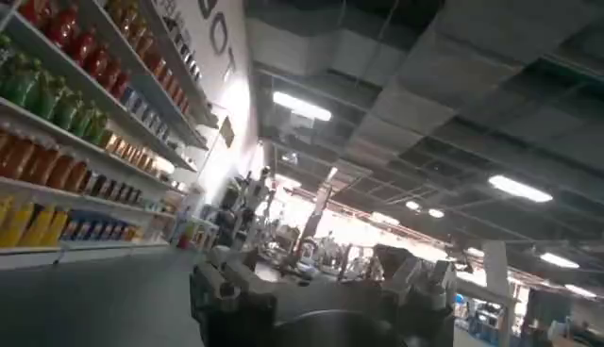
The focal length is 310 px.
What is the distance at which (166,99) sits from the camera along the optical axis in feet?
8.524

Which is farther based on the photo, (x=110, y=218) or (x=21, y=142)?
(x=110, y=218)

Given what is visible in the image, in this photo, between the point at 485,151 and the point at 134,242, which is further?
the point at 485,151

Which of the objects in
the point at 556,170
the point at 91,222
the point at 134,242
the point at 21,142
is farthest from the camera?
the point at 556,170

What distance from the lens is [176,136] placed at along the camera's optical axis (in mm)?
3663

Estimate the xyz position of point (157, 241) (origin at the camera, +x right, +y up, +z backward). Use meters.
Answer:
(-2.004, -0.839, -4.193)

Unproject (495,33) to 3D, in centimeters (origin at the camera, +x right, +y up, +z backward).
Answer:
(174.8, 134.3, -284.3)

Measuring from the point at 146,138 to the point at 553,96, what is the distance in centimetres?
452.8

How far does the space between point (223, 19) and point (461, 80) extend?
291.1 cm

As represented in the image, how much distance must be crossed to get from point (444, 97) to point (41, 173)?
160.77 inches

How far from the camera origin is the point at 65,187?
1.920 meters

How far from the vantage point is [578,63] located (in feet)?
9.663

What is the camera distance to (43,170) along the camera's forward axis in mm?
1712

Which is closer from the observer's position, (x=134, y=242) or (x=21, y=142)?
(x=21, y=142)

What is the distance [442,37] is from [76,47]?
310.1 centimetres

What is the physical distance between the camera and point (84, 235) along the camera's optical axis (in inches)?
98.89

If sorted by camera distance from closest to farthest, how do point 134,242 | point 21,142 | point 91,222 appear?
point 21,142 < point 91,222 < point 134,242

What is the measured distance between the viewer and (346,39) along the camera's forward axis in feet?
14.769

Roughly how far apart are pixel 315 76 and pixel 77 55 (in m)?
4.381

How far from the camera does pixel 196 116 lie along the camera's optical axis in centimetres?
383.3

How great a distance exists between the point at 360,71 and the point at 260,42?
1.632 meters

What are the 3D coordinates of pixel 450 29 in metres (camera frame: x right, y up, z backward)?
(1.416, 1.464, -3.029)

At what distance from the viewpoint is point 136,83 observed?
7.854 ft
